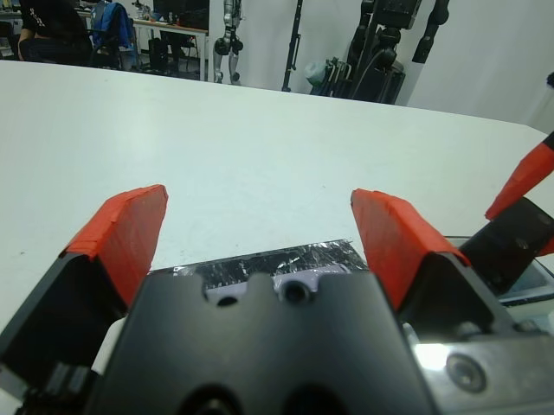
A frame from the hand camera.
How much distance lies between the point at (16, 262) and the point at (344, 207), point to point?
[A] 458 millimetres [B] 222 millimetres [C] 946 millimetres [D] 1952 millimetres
B

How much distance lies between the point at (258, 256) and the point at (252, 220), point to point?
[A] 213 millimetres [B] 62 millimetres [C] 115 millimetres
B

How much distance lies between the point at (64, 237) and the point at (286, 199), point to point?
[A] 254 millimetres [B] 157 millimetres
B

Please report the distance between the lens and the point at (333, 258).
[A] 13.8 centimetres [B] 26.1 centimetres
A

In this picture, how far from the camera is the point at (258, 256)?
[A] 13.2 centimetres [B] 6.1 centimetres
A

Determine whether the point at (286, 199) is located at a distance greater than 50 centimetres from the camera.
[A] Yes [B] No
B

